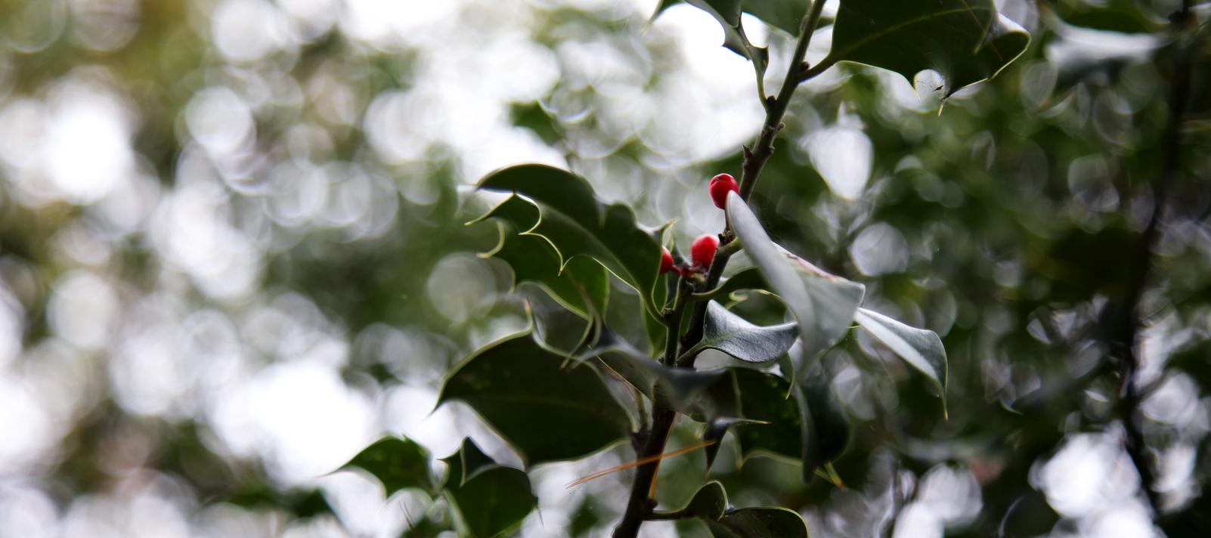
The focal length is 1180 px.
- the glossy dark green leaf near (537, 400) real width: 3.0 centimeters
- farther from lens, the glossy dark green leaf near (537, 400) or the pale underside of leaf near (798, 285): the glossy dark green leaf
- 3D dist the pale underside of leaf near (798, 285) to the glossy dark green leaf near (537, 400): 9.8 centimeters
